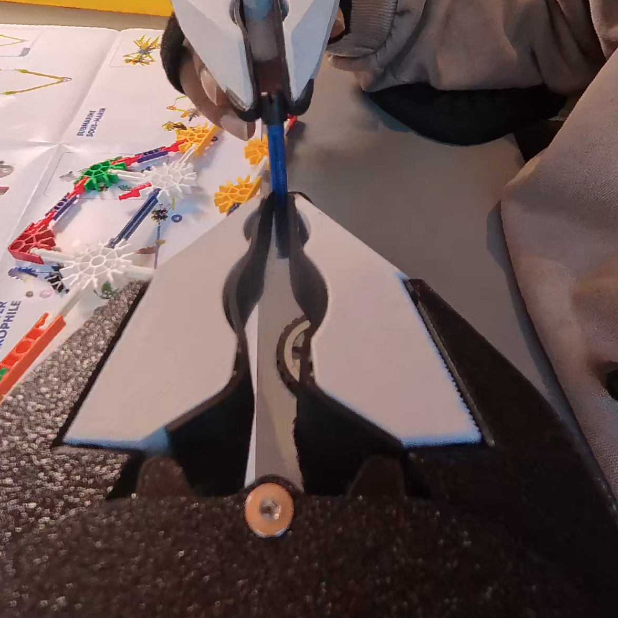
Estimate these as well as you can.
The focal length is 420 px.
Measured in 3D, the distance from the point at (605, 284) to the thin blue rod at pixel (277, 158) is 0.168 m.
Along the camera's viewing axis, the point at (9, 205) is 0.247 m out.
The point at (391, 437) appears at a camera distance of 0.069 m.
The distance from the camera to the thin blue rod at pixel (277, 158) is 0.133 m.
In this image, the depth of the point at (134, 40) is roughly 0.365 m.
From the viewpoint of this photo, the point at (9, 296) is 0.216 m away.
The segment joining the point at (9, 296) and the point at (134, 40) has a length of 0.295 m.
